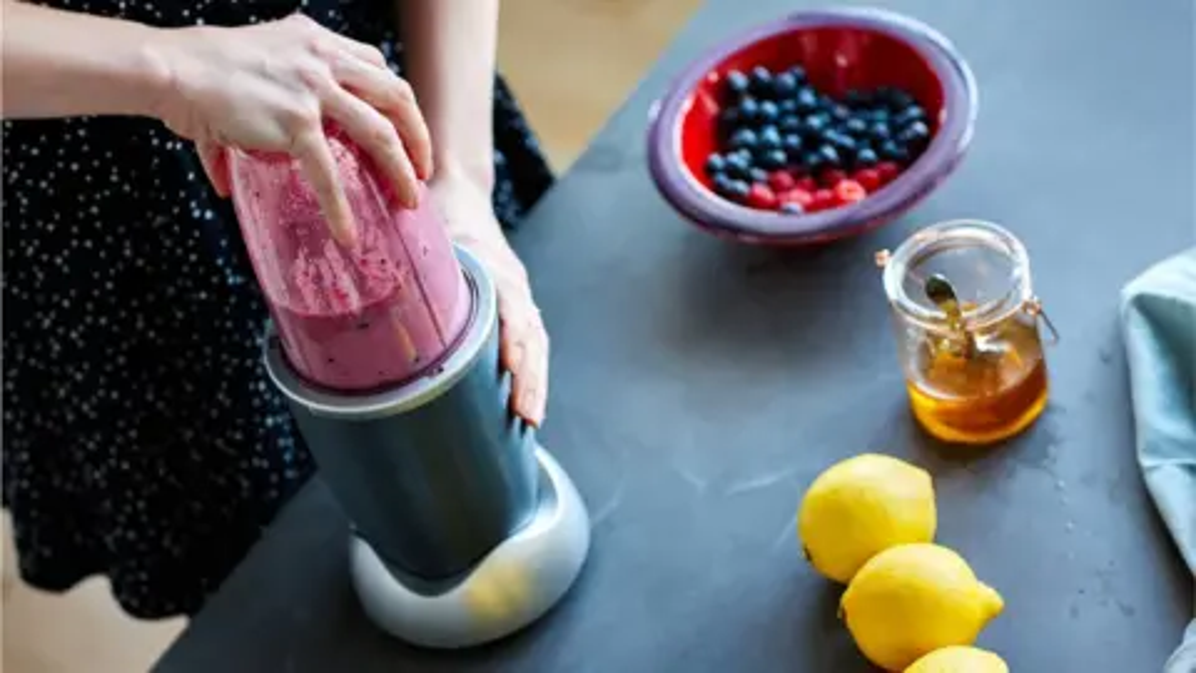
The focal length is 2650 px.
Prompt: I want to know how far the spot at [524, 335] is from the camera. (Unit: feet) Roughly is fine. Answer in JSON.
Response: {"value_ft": 5}

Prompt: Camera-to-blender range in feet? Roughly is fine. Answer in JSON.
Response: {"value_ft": 4}

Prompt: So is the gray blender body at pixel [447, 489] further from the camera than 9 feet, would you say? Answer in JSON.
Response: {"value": false}

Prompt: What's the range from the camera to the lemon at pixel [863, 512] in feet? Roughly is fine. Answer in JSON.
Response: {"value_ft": 5}

